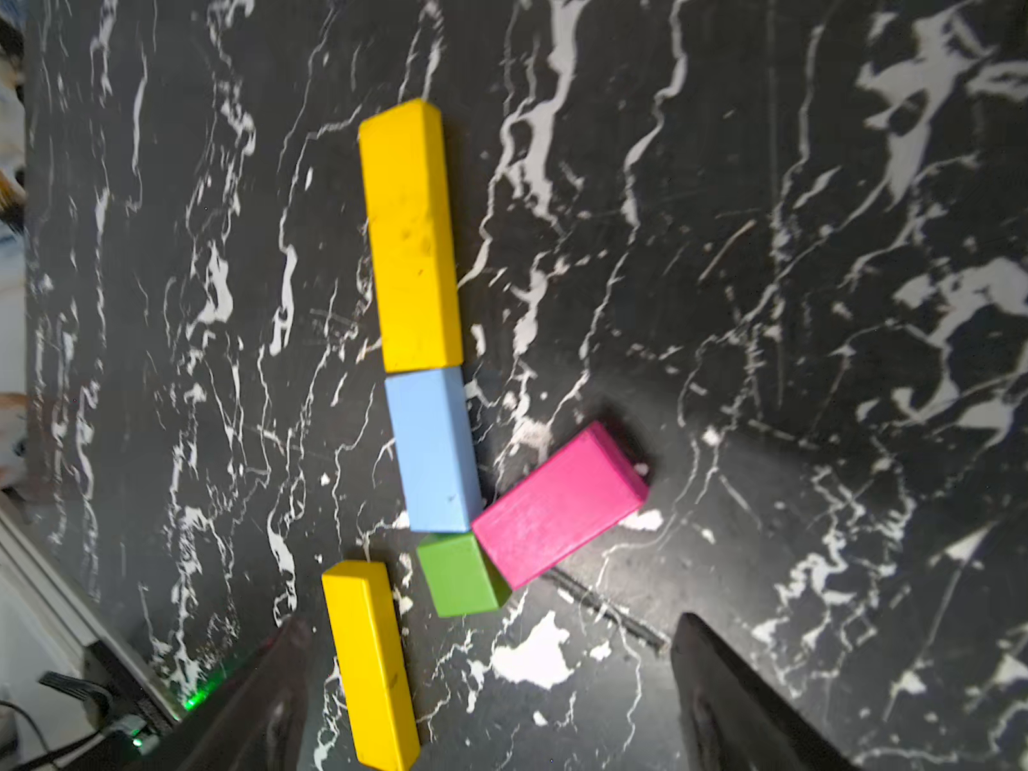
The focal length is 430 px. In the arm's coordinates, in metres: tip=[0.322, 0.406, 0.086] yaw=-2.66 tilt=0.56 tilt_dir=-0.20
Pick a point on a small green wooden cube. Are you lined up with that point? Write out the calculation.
Small green wooden cube: at (459, 575)
Spot straight below the gripper: (571, 533)
Gap right in the image ≈ -0.045 m
Gap up in the image ≈ -0.025 m
Image right, in the arm's axes = (cos(yaw), sin(yaw)) = (cos(-2.66), sin(-2.66)) = (-0.886, -0.463)
Image up, in the arm's axes = (-sin(yaw), cos(yaw)) = (0.463, -0.886)
Move = gap right · image right + gap up · image up = -0.045 · (-0.886, -0.463) + (-0.025) · (0.463, -0.886) = (0.028, 0.043) m
Target = tip + move = (0.322, 0.406) + (0.028, 0.043) = (0.350, 0.449) m
Distance to move = √(0.028² + 0.043²) = 0.051 m
Lined up (within 0.02 m)? 0.051 ≥ 0.02, so no
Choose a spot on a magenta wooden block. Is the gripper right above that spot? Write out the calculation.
Magenta wooden block: at (559, 503)
Spot straight below the gripper: (571, 533)
Gap right in the image ≈ -0.004 m
Gap up in the image ≈ 0.009 m
Image right, in the arm's axes = (cos(yaw), sin(yaw)) = (cos(-2.66), sin(-2.66)) = (-0.886, -0.463)
Image up, in the arm's axes = (-sin(yaw), cos(yaw)) = (0.463, -0.886)
Move = gap right · image right + gap up · image up = -0.004 · (-0.886, -0.463) + 0.009 · (0.463, -0.886) = (0.008, -0.006) m
Target = tip + move = (0.322, 0.406) + (0.008, -0.006) = (0.330, 0.400) m
Distance to move = √(0.008² + (-0.006)²) = 0.010 m
Lined up (within 0.02 m)? 0.010 < 0.02, so yes
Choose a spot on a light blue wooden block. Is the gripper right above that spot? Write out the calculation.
Light blue wooden block: at (432, 453)
Spot straight below the gripper: (571, 533)
Gap right in the image ≈ -0.055 m
Gap up in the image ≈ 0.020 m
Image right, in the arm's axes = (cos(yaw), sin(yaw)) = (cos(-2.66), sin(-2.66)) = (-0.886, -0.463)
Image up, in the arm's axes = (-sin(yaw), cos(yaw)) = (0.463, -0.886)
Move = gap right · image right + gap up · image up = -0.055 · (-0.886, -0.463) + 0.020 · (0.463, -0.886) = (0.058, 0.008) m
Target = tip + move = (0.322, 0.406) + (0.058, 0.008) = (0.380, 0.414) m
Distance to move = √(0.058² + 0.008²) = 0.059 m
Lined up (within 0.02 m)? 0.059 ≥ 0.02, so no
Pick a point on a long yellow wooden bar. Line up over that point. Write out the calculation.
Long yellow wooden bar: at (408, 233)
Spot straight below the gripper: (571, 533)
Gap right in the image ≈ -0.064 m
Gap up in the image ≈ 0.096 m
Image right, in the arm's axes = (cos(yaw), sin(yaw)) = (cos(-2.66), sin(-2.66)) = (-0.886, -0.463)
Image up, in the arm's axes = (-sin(yaw), cos(yaw)) = (0.463, -0.886)
Move = gap right · image right + gap up · image up = -0.064 · (-0.886, -0.463) + 0.096 · (0.463, -0.886) = (0.101, -0.055) m
Target = tip + move = (0.322, 0.406) + (0.101, -0.055) = (0.423, 0.351) m
Distance to move = √(0.101² + (-0.055)²) = 0.115 m
Lined up to begin with (within 0.02 m)? 0.115 ≥ 0.02, so no
